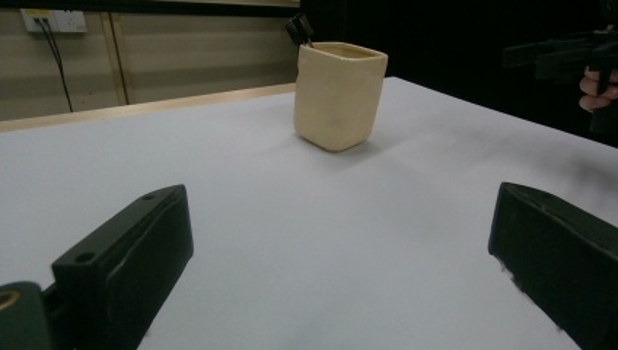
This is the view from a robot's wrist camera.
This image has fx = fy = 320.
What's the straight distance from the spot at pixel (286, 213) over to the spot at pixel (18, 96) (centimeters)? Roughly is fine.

Somewhere around 137 cm.

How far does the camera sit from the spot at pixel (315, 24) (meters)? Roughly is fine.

That's 1.44 m.

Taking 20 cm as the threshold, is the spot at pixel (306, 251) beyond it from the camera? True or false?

True

